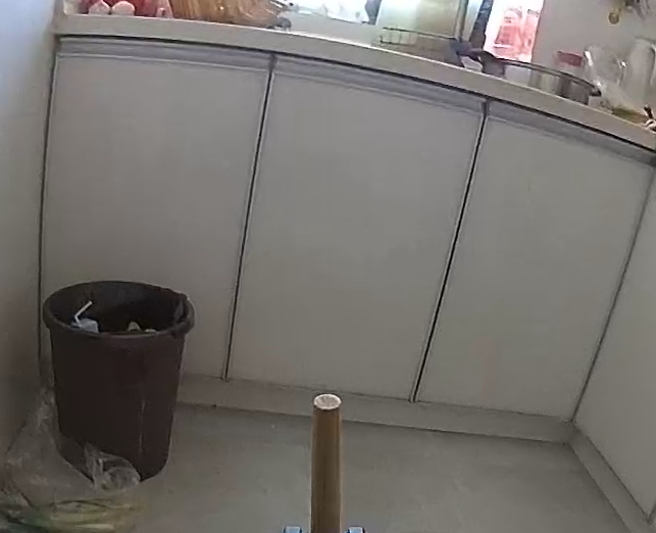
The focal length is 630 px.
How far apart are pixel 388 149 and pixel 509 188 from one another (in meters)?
0.25

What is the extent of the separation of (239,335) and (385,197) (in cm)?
39.6

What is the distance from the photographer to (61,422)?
3.249ft

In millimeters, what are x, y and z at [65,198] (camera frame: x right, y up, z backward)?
(-495, 146, -1130)

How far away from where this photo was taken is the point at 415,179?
118.6 centimetres

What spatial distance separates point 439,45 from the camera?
58.63 inches

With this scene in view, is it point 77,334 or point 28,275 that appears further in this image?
point 28,275

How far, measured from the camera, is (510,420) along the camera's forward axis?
1.38 m

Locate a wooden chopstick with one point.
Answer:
(325, 464)

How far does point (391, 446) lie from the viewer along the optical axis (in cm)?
129.8

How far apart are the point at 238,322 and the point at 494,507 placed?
63.2cm

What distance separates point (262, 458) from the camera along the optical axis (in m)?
1.17

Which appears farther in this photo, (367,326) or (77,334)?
(367,326)

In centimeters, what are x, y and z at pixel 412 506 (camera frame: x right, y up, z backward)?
(16.1, -44.7, -111.3)

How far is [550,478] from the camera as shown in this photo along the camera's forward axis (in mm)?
1284

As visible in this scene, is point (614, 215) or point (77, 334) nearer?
point (77, 334)

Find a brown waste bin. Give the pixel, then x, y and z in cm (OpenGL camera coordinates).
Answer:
[119, 372], at (-32.6, -15.7, -93.8)

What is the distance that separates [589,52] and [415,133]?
734 mm

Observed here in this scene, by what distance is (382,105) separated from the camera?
1141 mm
